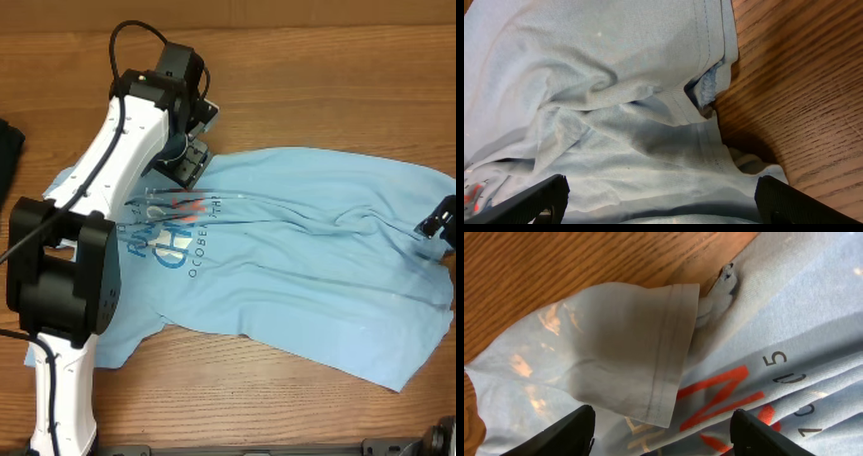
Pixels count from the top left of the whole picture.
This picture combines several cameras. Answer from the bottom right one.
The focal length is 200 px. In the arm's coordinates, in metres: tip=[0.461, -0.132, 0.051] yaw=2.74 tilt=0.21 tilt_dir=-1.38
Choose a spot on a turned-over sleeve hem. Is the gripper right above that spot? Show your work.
Turned-over sleeve hem: pixel (660, 356)
Spot straight below the gripper: (670, 380)
Offset right in the picture ≈ -0.006 m
Offset up in the picture ≈ 0.017 m
Picture right, in the arm's axes = (cos(yaw), sin(yaw)) = (cos(2.74), sin(2.74)) = (-0.920, 0.391)
Picture up, in the arm's axes = (-sin(yaw), cos(yaw)) = (-0.391, -0.920)
Move = offset right × picture right + offset up × picture up = -0.006 × (-0.920, 0.391) + 0.017 × (-0.391, -0.920) = (-0.001, -0.018) m
Target = tip + move = (0.461, -0.132) + (-0.001, -0.018) = (0.460, -0.150) m
Length of the move = √((-0.001)² + (-0.018)²) = 0.018 m
Lined up (within 0.02 m)? 0.018 < 0.02, so yes
